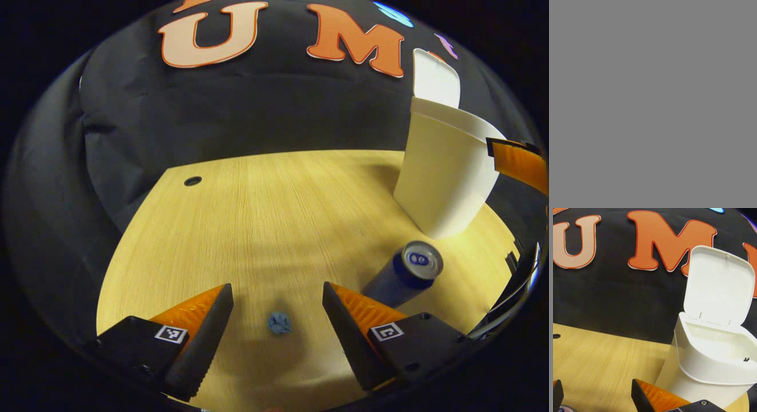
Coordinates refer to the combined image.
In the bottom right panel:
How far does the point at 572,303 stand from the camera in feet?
2.061

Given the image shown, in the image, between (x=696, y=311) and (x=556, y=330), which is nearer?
(x=696, y=311)

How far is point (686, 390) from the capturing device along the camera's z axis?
0.195 meters

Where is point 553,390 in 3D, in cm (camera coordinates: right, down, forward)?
(-8.8, 9.0, 7.8)

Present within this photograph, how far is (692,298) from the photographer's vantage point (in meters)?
0.366

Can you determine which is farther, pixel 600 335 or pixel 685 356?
pixel 600 335

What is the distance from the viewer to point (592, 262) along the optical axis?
1.746 feet

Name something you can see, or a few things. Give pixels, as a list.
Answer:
- bin [716, 367]

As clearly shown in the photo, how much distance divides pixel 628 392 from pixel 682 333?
10.81 inches

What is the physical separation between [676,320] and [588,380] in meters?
0.484

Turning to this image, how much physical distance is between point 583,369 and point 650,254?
56.6 cm

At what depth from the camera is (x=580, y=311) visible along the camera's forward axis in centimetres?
64.9

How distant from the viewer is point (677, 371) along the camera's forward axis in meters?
0.212

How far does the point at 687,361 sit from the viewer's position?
19.4cm

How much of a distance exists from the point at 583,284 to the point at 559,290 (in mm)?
176

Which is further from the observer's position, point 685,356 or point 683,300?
point 683,300

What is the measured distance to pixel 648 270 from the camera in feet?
1.810

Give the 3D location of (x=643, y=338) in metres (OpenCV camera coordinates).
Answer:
(-0.060, 0.168, 0.702)
